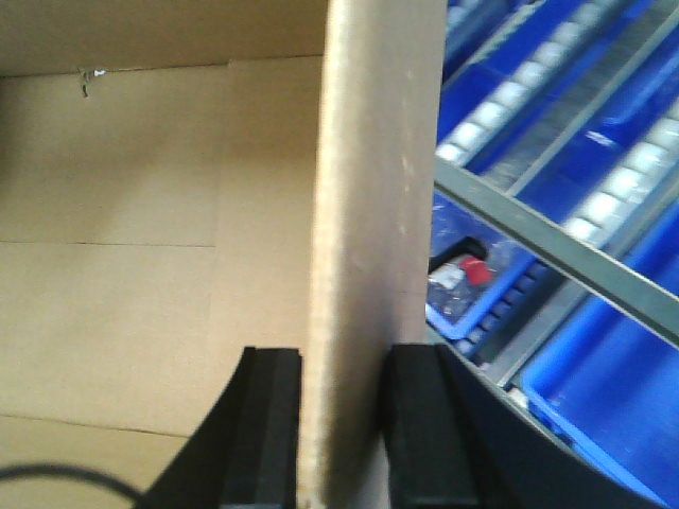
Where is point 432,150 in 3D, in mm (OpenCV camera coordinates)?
(34, -32, 191)

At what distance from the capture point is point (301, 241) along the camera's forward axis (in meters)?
0.33

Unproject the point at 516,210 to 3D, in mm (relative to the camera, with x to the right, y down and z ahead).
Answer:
(168, -26, 506)

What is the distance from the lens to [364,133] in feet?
0.30

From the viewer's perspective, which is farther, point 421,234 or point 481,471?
point 421,234

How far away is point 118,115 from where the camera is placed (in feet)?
1.23

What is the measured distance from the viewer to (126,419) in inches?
13.22

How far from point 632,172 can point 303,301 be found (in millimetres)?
379

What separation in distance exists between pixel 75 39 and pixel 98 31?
0.02 m

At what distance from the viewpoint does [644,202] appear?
1.691 ft

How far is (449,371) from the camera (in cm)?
9.9

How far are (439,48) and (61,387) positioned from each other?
0.32 m

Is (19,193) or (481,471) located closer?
(481,471)

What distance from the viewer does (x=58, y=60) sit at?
36.4 centimetres

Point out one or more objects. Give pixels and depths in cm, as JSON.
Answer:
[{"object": "shelf", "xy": [552, 249], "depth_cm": 49.5}]

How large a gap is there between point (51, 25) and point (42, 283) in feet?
0.56

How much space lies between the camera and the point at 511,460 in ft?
0.23

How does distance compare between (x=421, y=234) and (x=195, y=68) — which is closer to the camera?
(x=421, y=234)
